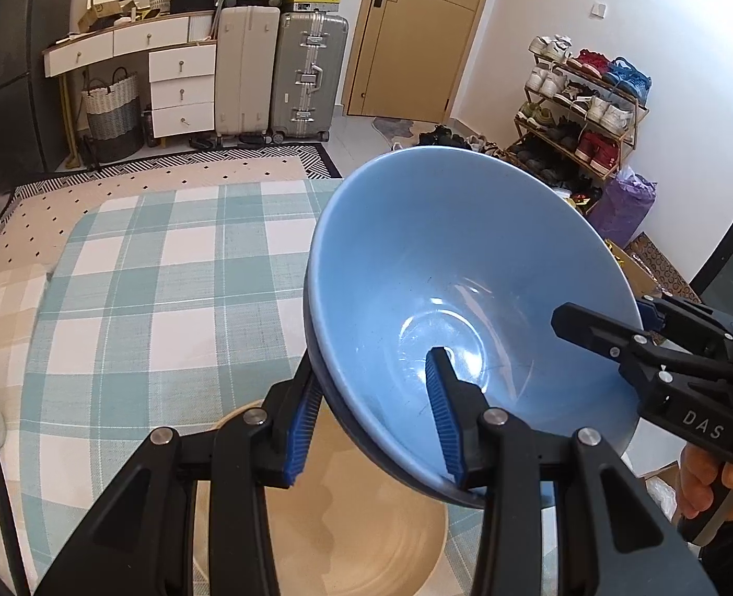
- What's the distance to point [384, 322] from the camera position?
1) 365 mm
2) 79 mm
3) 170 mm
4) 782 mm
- 3
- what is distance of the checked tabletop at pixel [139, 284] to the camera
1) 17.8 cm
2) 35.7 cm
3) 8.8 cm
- 2
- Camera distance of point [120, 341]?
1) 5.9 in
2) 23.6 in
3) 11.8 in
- 3
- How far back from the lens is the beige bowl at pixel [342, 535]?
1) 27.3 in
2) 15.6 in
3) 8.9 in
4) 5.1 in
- 3
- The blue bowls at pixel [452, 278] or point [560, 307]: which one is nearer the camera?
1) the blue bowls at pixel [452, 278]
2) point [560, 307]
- 2
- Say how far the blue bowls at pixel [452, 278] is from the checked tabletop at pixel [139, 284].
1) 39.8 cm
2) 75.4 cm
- 1
